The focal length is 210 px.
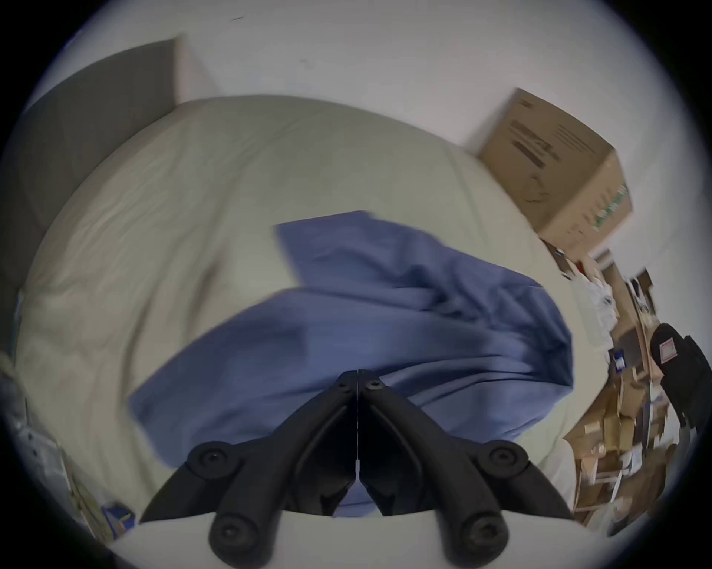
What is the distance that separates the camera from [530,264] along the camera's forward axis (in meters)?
0.413

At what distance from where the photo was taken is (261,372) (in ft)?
0.516

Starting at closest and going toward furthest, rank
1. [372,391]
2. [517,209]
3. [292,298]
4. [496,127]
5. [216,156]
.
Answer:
1. [372,391]
2. [292,298]
3. [216,156]
4. [517,209]
5. [496,127]

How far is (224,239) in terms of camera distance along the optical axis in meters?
0.207

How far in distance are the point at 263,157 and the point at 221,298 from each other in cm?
27.0

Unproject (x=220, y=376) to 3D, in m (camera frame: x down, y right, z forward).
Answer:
(0.078, -0.116, 0.144)

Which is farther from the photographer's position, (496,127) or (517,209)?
(496,127)

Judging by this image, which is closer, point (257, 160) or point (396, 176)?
point (257, 160)

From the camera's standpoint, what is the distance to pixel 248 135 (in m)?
0.334

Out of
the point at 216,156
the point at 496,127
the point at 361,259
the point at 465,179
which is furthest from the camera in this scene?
the point at 496,127

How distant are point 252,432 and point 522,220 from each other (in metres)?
0.870

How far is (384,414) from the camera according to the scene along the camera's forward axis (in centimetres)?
7.0

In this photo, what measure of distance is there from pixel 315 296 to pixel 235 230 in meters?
0.129

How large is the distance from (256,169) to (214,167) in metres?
0.076

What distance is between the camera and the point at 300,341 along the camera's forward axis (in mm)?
177

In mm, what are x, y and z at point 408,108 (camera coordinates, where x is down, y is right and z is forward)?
(-781, 230, 697)

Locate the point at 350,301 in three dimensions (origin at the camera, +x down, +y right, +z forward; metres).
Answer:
(0.016, -0.005, 0.207)

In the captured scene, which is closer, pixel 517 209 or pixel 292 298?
pixel 292 298

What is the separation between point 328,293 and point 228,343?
10.7 cm

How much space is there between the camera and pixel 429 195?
0.384 metres

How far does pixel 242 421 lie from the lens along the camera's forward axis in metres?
0.134

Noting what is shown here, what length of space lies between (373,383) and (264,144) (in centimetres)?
43.9

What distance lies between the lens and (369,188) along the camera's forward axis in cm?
33.1
